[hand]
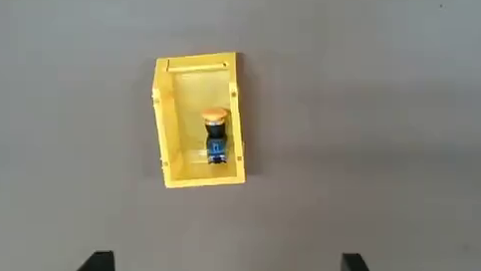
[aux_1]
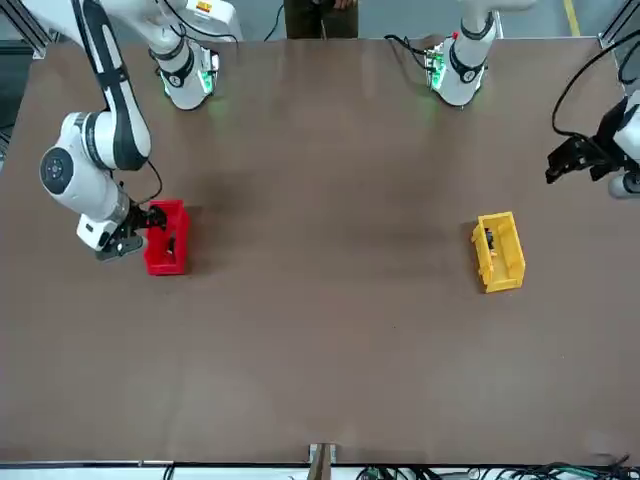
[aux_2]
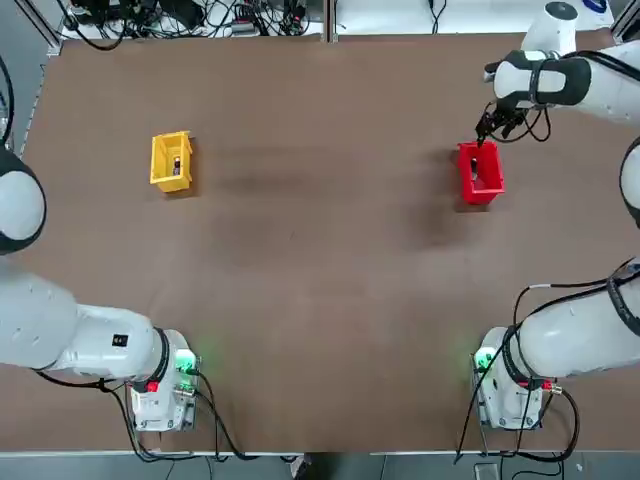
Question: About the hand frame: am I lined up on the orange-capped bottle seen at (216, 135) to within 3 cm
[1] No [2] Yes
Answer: 1

